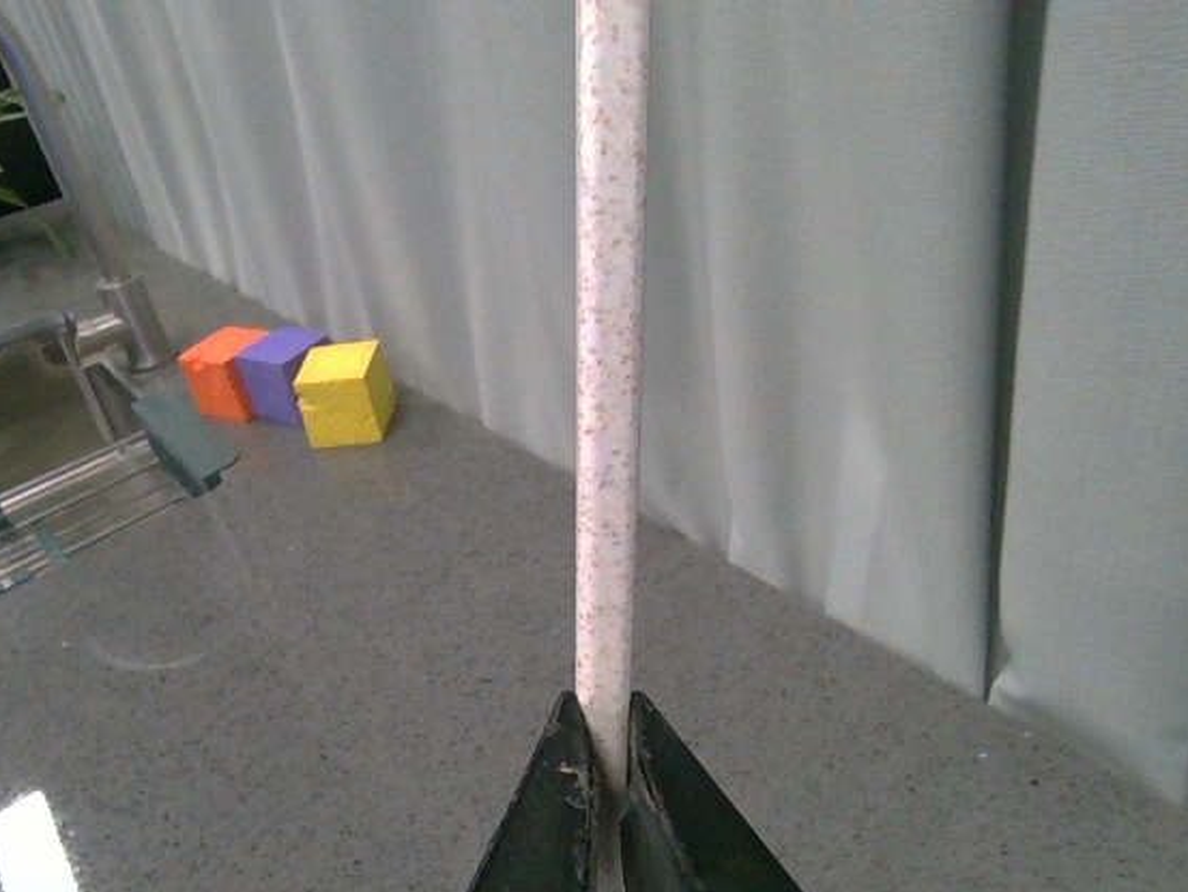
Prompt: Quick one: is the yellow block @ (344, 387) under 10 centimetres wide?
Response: Yes

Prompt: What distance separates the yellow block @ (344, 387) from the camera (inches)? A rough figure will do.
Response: 26 inches

